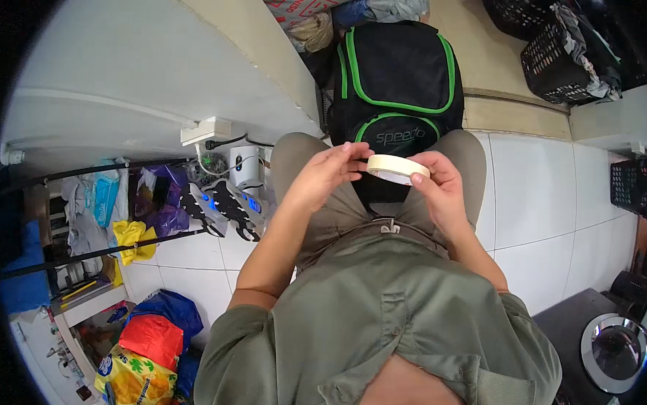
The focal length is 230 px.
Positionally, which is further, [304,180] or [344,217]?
[344,217]

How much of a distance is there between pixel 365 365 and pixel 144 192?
1027 mm

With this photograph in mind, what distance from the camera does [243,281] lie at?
0.338m

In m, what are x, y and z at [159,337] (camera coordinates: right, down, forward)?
(-0.780, 0.605, 0.690)

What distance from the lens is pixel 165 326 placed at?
75.1cm

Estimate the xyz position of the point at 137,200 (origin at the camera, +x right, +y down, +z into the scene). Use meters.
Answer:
(-0.759, -0.022, 0.678)

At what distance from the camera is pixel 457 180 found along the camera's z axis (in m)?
0.251

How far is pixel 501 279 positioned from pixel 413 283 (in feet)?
0.692

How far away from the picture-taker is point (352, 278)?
245mm

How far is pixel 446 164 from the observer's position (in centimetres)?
24.8

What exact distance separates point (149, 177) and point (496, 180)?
133.5 centimetres

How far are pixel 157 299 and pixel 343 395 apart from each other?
1384 millimetres

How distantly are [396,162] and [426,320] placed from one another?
18.6 centimetres

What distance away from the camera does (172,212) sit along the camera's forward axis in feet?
2.417

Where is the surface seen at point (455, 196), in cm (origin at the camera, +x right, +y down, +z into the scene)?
(16.8, -0.9, 25.0)

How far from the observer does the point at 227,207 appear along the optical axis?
63.0cm

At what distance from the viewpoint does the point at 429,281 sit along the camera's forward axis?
0.223m

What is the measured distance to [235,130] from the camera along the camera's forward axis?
23.77 inches

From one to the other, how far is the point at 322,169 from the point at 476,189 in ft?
1.081
